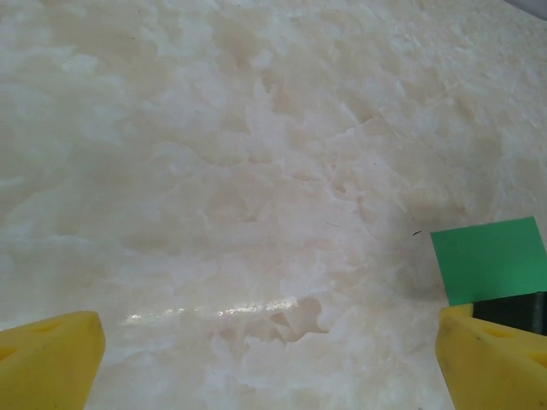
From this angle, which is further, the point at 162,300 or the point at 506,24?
the point at 506,24

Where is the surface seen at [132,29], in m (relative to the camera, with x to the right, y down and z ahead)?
(-0.093, -0.123, 0.229)

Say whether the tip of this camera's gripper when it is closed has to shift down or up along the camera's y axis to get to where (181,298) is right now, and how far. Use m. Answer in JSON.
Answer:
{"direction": "down", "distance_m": 0.020}

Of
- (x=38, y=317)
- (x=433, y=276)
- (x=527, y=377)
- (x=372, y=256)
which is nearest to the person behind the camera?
(x=527, y=377)

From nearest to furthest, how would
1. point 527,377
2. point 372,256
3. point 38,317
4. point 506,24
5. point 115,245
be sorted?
point 527,377 < point 38,317 < point 115,245 < point 372,256 < point 506,24

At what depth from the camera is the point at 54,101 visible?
196 mm

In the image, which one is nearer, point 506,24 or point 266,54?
point 266,54

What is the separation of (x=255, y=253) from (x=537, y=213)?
14.86 inches

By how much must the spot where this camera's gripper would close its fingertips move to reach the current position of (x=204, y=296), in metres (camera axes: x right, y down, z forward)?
(-0.040, 0.020, 0.112)

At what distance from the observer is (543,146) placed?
45.2cm

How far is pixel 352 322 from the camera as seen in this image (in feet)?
0.814

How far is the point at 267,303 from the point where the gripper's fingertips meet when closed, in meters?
0.132

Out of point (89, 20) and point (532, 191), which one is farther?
point (532, 191)

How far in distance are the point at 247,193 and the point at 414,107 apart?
0.721 feet

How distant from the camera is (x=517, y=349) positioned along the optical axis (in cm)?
7.1

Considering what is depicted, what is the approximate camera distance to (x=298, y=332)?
0.746 feet

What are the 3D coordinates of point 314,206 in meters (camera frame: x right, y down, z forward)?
(0.036, -0.001, 0.259)

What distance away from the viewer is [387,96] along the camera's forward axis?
13.05 inches

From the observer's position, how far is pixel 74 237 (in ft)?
0.600

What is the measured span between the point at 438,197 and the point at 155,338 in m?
0.282

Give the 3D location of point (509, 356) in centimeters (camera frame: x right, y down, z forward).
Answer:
(4.9, 3.0, 6.8)

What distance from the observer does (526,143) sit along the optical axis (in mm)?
433

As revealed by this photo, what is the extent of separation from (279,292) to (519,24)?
59.0 cm

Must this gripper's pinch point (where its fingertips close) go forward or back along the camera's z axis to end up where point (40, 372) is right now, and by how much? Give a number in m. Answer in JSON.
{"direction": "back", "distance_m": 0.023}

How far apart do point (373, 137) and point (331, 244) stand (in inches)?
4.57

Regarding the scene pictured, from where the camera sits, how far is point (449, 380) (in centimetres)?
9.0

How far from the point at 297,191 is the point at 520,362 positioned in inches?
7.73
